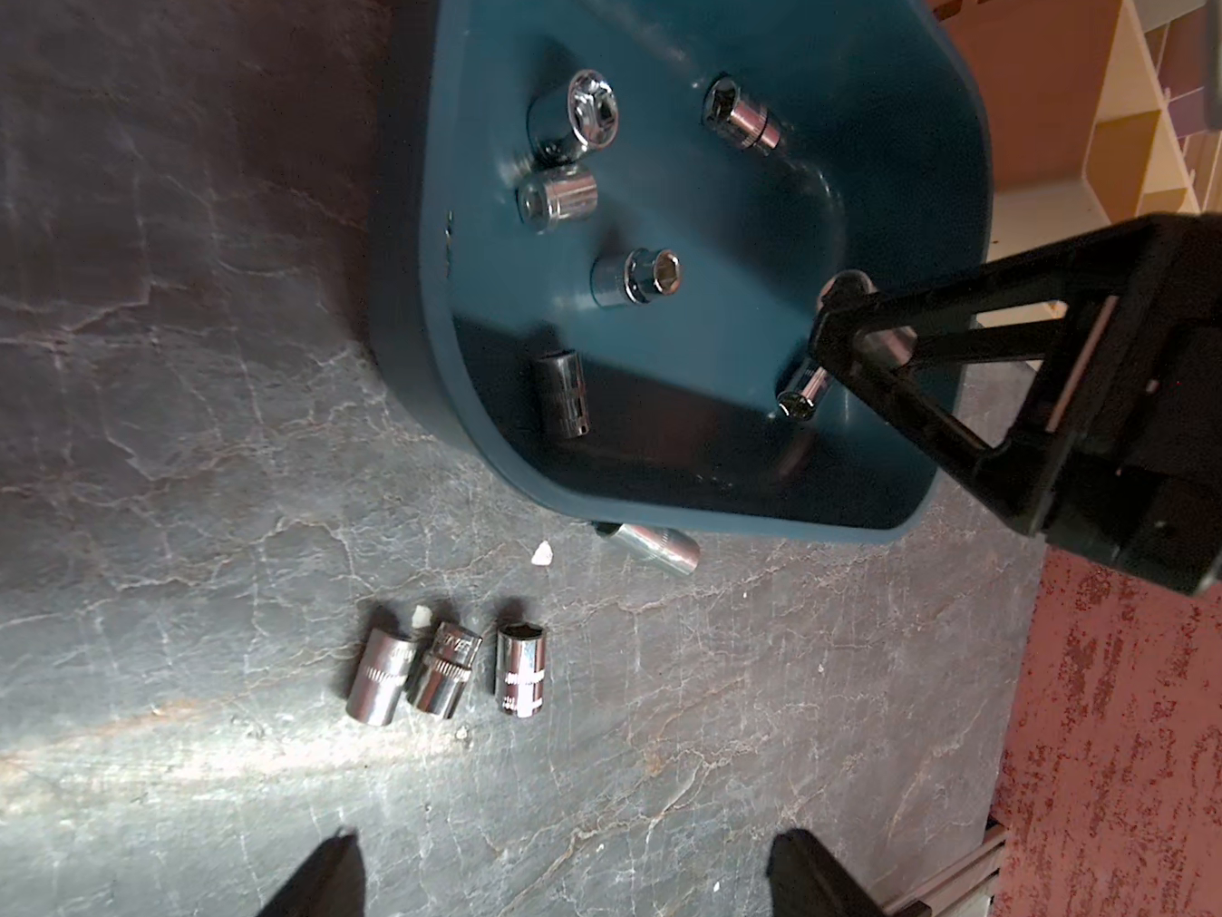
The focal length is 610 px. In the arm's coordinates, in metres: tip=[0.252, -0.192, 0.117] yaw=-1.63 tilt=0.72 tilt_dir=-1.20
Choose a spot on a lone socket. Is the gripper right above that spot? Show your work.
Lone socket: pixel (653, 546)
Going straight down, the gripper lands at: (336, 644)
Error right in the image: about 0.112 m
Error up in the image: about 0.014 m
Image right, in the arm's axes = (cos(yaw), sin(yaw)) = (cos(-1.63), sin(-1.63)) = (-0.059, -0.998)
Image up, in the arm's axes = (-sin(yaw), cos(yaw)) = (0.998, -0.059)
Move = error right * image right + error up * image up = 0.112 * (-0.059, -0.998) + 0.014 * (0.998, -0.059) = (0.007, -0.113) m
New position = tip + move = (0.252, -0.192) + (0.007, -0.113) = (0.259, -0.305) m
Length of the move = sqrt(0.007^2 + (-0.113)^2) = 0.113 m
Lined up (within 0.02 m)? 0.113 >= 0.02, so no
